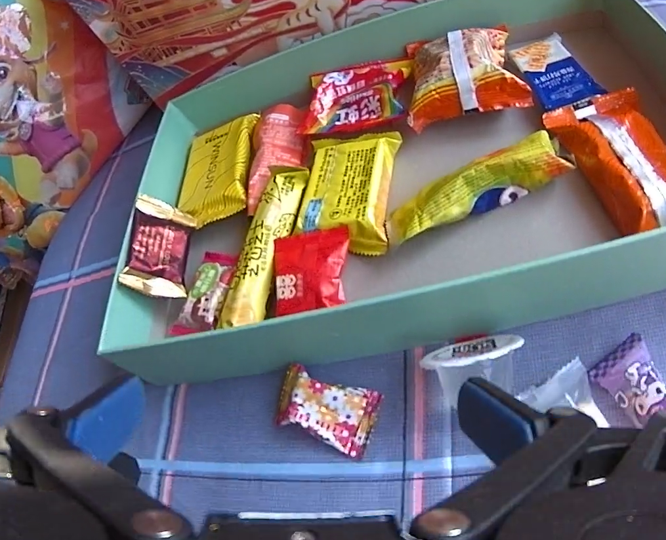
Tell me the distance between the camera and the surface at x=594, y=84.
27.6 centimeters
Length of the straight line joining the surface at x=323, y=350 and the surface at x=594, y=84?
24.6 centimeters
In terms of distance from the camera, does the surface at x=556, y=441 exceed the surface at x=323, y=350? Reply YES or NO.
NO
Roughly how far is the surface at x=615, y=88 from the surface at x=556, y=441 in the actual scene?
29.9 centimeters
Does the surface at x=303, y=48 or the surface at x=15, y=231 sit farther from the camera?
the surface at x=15, y=231
Could you estimate how far the surface at x=594, y=436 is from the camera?
8.0 centimeters
Can you tell how far the surface at x=615, y=88 is from the camera?
28.0 centimeters
What's the 3D distance the surface at x=15, y=231 to the surface at x=303, y=48?
39.2 centimeters
